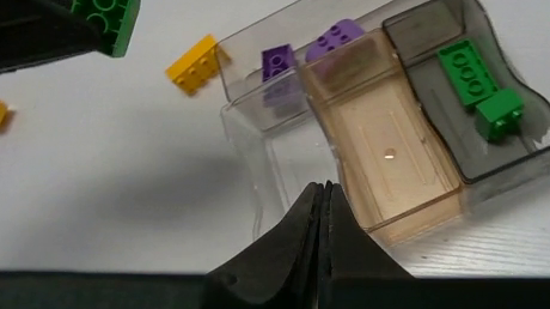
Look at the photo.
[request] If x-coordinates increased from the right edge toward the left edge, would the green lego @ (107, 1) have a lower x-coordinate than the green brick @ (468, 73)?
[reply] no
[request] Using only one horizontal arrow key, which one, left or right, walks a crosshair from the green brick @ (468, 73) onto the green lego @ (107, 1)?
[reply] left
